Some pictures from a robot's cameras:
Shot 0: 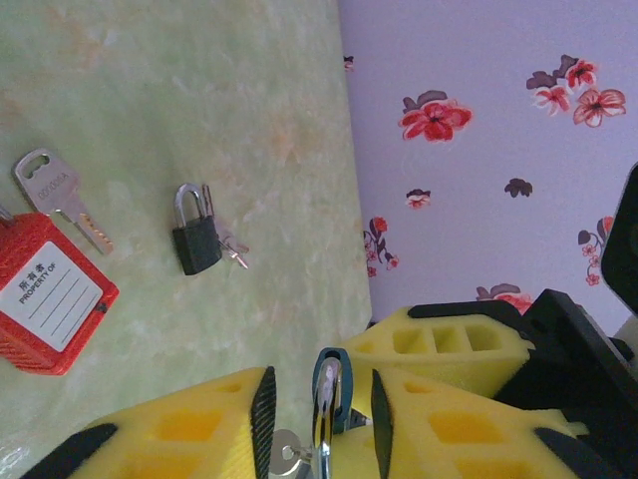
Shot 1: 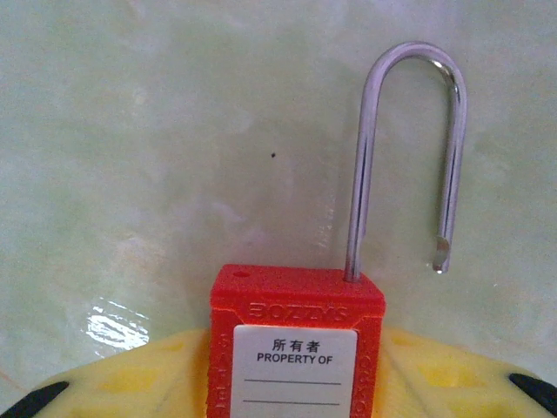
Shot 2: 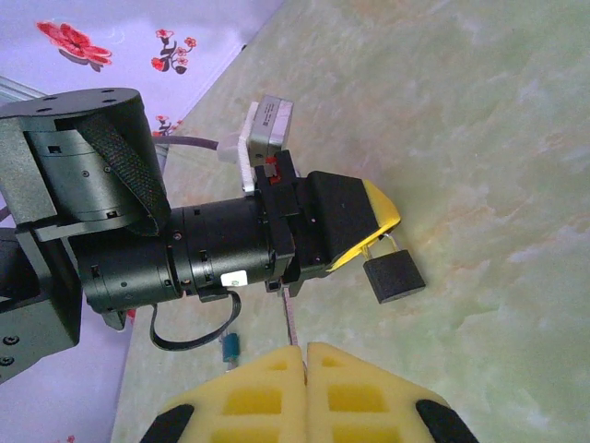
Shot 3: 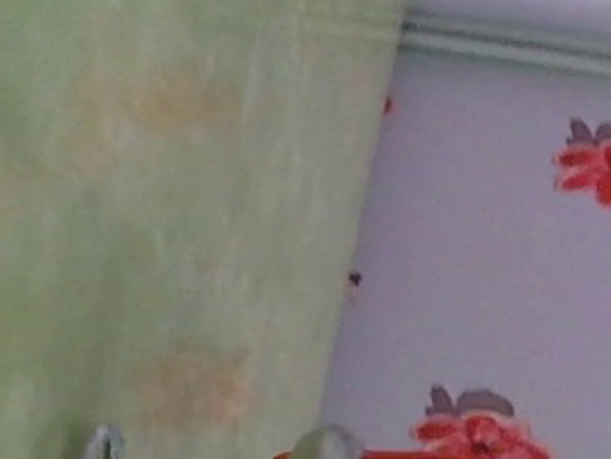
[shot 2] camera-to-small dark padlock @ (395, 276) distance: 23 cm
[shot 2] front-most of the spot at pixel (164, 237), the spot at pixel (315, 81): the spot at pixel (164, 237)
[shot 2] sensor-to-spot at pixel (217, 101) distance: 67 cm
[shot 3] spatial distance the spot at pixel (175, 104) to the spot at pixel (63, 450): 11 cm
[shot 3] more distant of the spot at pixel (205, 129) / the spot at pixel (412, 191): the spot at pixel (412, 191)
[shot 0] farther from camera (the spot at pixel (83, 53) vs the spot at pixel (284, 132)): the spot at pixel (284, 132)
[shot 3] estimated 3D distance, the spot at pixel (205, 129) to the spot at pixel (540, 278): 52 cm
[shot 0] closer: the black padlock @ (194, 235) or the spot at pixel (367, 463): the spot at pixel (367, 463)
